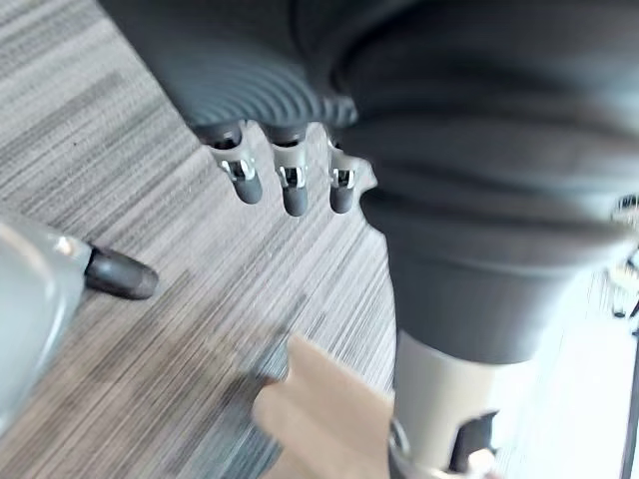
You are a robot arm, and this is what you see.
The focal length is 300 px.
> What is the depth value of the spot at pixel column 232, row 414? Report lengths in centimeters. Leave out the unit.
60.1
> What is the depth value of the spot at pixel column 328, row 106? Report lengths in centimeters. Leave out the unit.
7.9
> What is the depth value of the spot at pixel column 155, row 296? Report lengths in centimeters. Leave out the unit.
54.5
